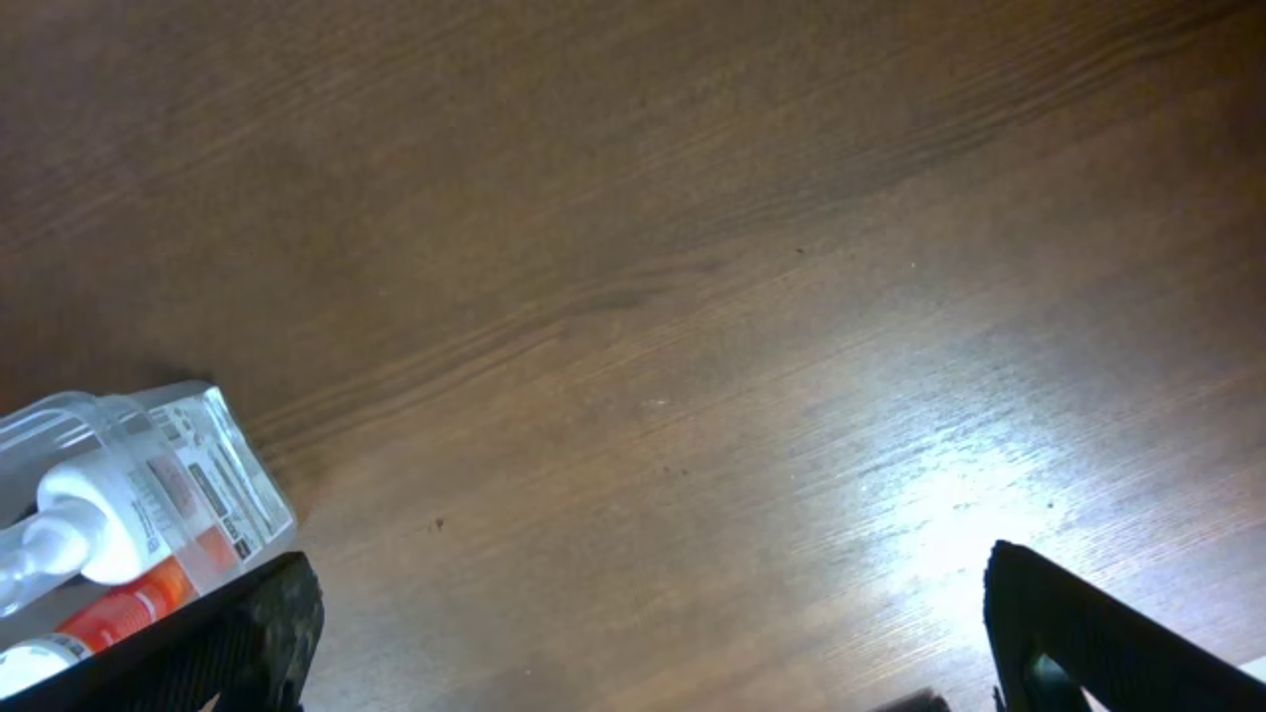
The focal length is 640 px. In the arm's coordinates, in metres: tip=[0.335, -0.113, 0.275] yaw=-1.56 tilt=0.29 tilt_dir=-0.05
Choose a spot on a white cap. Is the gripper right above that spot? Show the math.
White cap: pixel (36, 659)
Where the gripper would land: (621, 344)
Offset right in the picture ≈ -0.236 m
Offset up in the picture ≈ -0.112 m
Picture right, in the arm's axes = (cos(yaw), sin(yaw)) = (cos(-1.56), sin(-1.56)) = (0.011, -1.000)
Picture up, in the arm's axes = (-sin(yaw), cos(yaw)) = (1.000, 0.011)
Move = offset right × picture right + offset up × picture up = -0.236 × (0.011, -1.000) + (-0.112) × (1.000, 0.011) = (-0.115, 0.235) m
New position = tip + move = (0.335, -0.113) + (-0.115, 0.235) = (0.220, 0.122) m
Distance to move = √((-0.115)² + 0.235²) = 0.262 m
Lined up (within 0.02 m)? 0.262 ≥ 0.02, so no
